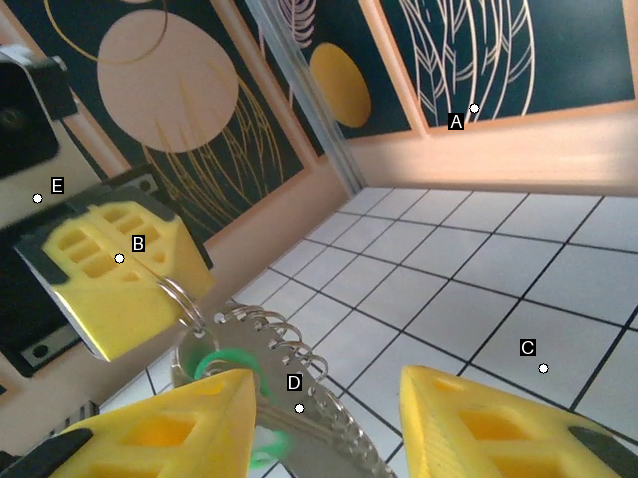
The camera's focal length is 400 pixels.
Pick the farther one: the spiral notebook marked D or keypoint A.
Keypoint A, it's more distant.

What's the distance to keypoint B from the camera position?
I'd estimate 14.0 cm.

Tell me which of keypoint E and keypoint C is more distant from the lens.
Keypoint C is deeper.

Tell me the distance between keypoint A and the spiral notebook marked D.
That's roughly 58.0 cm.

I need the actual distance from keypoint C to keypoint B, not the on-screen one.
About 37.1 cm.

